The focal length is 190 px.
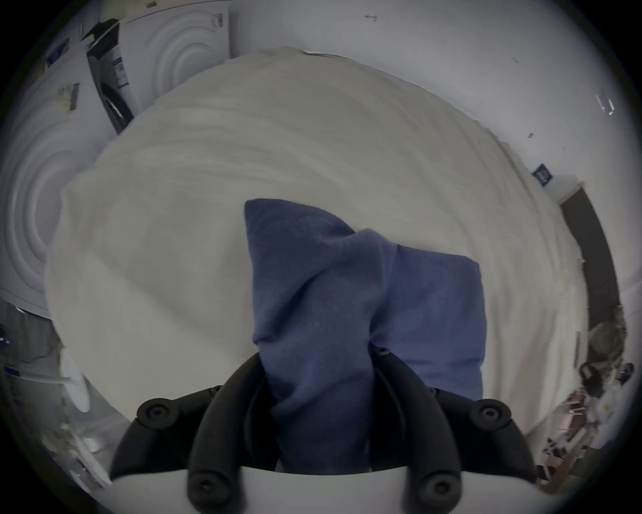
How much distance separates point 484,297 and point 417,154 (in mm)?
227

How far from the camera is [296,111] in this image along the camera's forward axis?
23.6 centimetres

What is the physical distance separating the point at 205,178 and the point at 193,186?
0.02 m

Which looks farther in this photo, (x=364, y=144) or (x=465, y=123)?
(x=465, y=123)

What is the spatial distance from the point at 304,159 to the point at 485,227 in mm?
283

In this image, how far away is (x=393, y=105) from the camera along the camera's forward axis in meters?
0.31

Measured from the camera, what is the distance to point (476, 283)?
0.18 metres

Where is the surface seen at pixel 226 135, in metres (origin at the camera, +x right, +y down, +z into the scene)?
(-0.124, -0.160, 0.197)

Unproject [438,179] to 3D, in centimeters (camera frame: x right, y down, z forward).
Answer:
(17.3, -11.6, 23.3)

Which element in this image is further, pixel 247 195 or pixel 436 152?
pixel 436 152

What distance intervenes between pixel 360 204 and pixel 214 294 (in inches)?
6.30

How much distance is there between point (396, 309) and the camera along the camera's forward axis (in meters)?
0.15

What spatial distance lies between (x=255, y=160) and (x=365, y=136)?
6.24 inches

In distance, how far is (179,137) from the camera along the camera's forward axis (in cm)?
18.8

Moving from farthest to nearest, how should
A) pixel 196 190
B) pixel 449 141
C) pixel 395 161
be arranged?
pixel 449 141, pixel 395 161, pixel 196 190

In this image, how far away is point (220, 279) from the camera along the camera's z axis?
5.59 inches

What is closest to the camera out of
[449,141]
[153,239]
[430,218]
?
[153,239]

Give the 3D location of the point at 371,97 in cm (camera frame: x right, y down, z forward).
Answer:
(10.8, -34.8, 30.9)

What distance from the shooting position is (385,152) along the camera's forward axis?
0.23 metres

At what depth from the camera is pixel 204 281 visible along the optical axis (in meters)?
0.14

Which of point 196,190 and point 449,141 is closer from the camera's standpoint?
point 196,190

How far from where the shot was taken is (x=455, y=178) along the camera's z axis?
248mm

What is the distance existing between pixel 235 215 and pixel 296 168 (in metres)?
0.08
